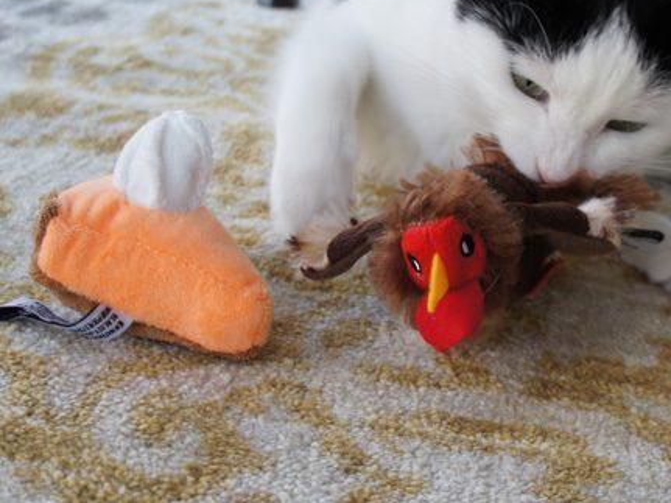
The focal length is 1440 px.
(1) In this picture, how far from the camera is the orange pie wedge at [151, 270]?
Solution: About 54.3 cm
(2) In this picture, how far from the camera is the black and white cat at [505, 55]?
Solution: About 64.4 cm
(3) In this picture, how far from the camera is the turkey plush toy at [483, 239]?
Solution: About 56.4 cm
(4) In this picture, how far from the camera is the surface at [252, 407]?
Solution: About 54.3 cm
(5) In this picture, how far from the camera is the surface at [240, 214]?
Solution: About 66.5 cm
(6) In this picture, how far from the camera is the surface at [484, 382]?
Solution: About 57.7 cm
